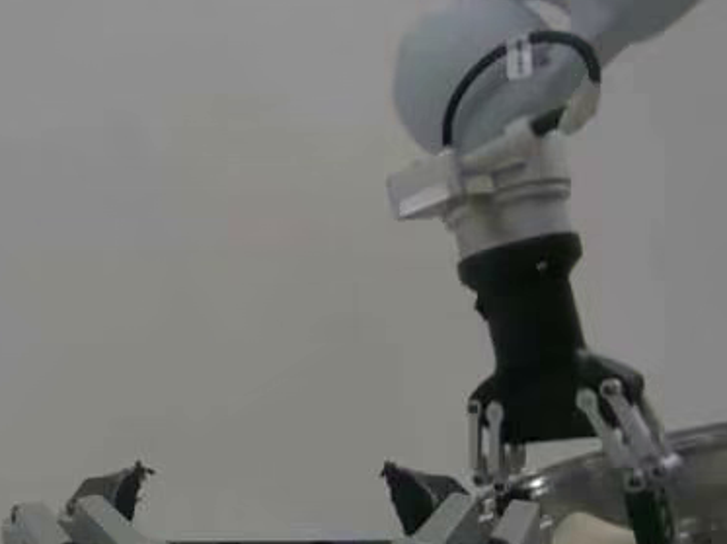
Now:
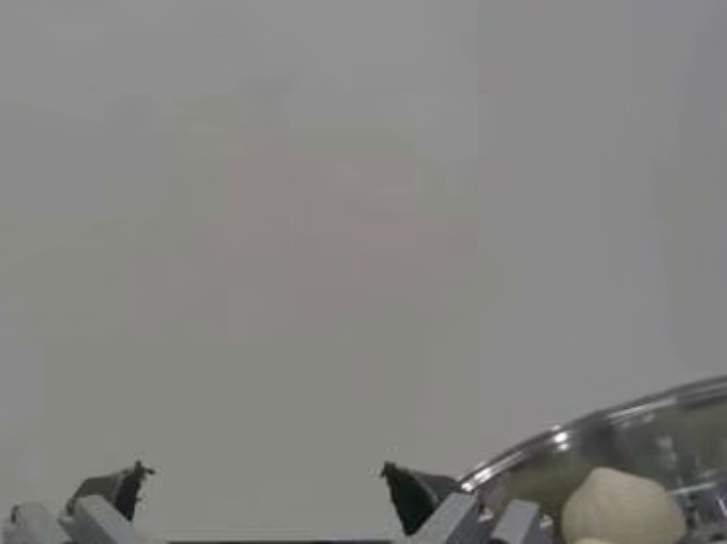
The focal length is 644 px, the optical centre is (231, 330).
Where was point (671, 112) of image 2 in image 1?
[654, 160]
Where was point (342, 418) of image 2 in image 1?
[323, 451]
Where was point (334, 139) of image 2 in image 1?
[325, 174]
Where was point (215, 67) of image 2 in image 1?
[209, 98]
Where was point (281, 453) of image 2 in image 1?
[261, 485]
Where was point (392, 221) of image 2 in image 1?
[380, 257]
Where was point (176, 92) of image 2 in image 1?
[170, 121]
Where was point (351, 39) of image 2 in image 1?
[345, 77]
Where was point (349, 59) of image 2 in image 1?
[343, 96]
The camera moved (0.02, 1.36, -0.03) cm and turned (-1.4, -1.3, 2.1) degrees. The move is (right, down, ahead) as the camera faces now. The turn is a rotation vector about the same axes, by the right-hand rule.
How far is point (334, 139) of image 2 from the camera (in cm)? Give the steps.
Same point in image 1: (325, 174)
Lens distortion: small
Without the rotation = (325, 174) rotated by (1.4, 1.3, -2.1) degrees = (334, 153)
Parallax in y = 153 - 139 = 14 px
Pixels from centre = 153 - 330 = -177 px
Depth = (focal length * move down - pixels from centre * move ahead) / parallax = (644 * 1.36 - (-177) * (-0.03)) / 14 = (875.84 - 5.31) / 14 = 870.53 / 14 = 62.2 cm
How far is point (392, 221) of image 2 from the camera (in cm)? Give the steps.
Same point in image 1: (380, 257)
Lens distortion: small
Without the rotation = (380, 257) rotated by (1.4, 1.3, -2.1) degrees = (393, 235)
Parallax in y = 235 - 221 = 14 px
Pixels from centre = 235 - 330 = -95 px
Depth = (focal length * move down - pixels from centre * move ahead) / parallax = (644 * 1.36 - (-95) * (-0.03)) / 14 = (875.84 - 2.85) / 14 = 872.99 / 14 = 62.4 cm
